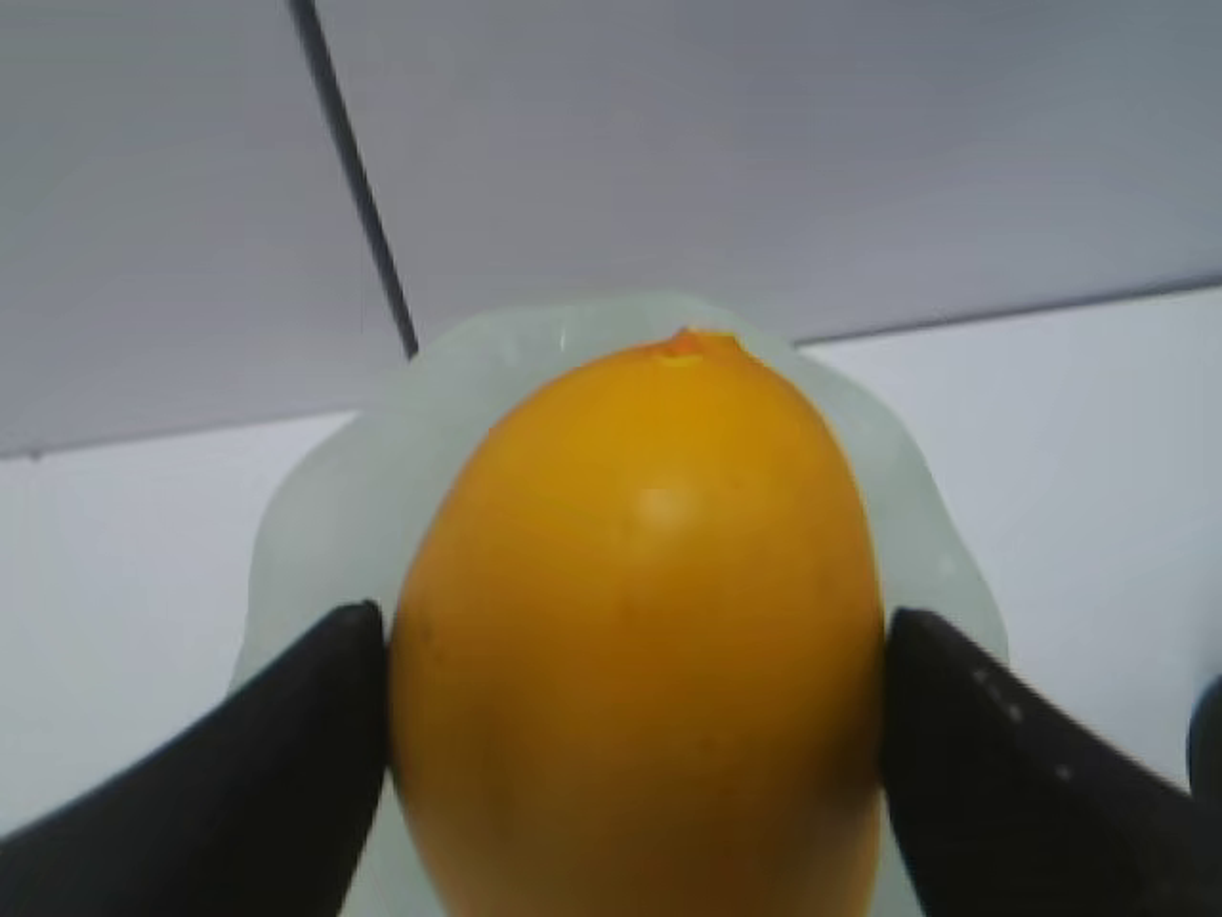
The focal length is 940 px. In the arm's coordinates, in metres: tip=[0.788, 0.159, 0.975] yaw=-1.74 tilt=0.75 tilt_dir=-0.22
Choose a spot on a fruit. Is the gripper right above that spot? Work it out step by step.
Fruit: at (638, 635)
Spot straight below the gripper: (632, 704)
Gap right in the image ≈ -0.001 m
Gap up in the image ≈ 0.004 m
Image right, in the arm's axes = (cos(yaw), sin(yaw)) = (cos(-1.74), sin(-1.74)) = (-0.168, -0.986)
Image up, in the arm's axes = (-sin(yaw), cos(yaw)) = (0.986, -0.168)
Move = gap right × image right + gap up × image up = -0.001 × (-0.168, -0.986) + 0.004 × (0.986, -0.168) = (0.004, 0.000) m
New position = tip + move = (0.788, 0.159) + (0.004, 0.000) = (0.792, 0.159) m
Distance to move = √(0.004² + 0.000²) = 0.004 m
Lined up (within 0.02 m)? 0.004 < 0.02, so yes
